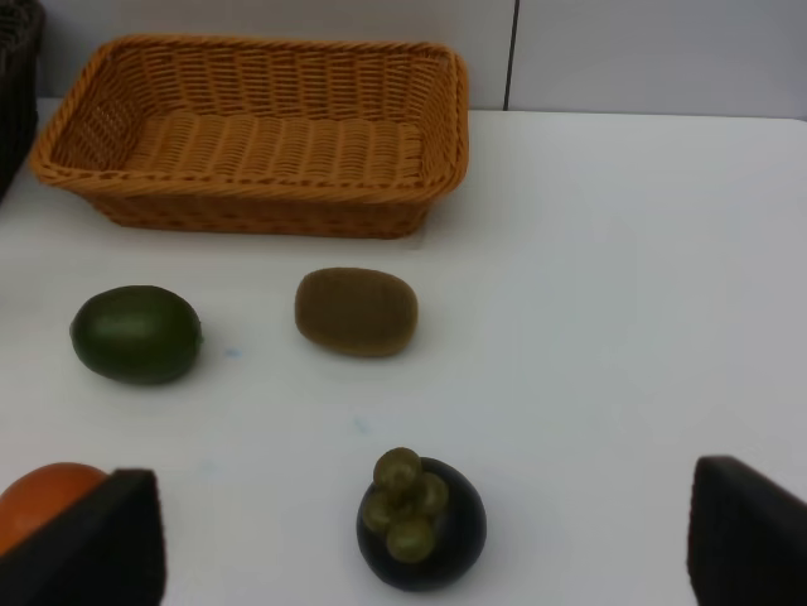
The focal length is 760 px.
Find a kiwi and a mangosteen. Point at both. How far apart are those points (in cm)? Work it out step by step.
Kiwi: pixel (356, 312), depth ≈ 45.6 cm
Mangosteen: pixel (423, 520), depth ≈ 34.8 cm
Gap across the image ≈ 10.2 cm
Depth gap = 45.6 - 34.8 = 10.8 cm
Straight-line distance = √(gap across the image² + depth gap²) = √(10.2² + 10.8²) = 14.9 cm
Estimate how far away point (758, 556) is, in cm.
10.6
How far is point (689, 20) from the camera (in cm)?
58.9
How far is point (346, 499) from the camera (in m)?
0.409
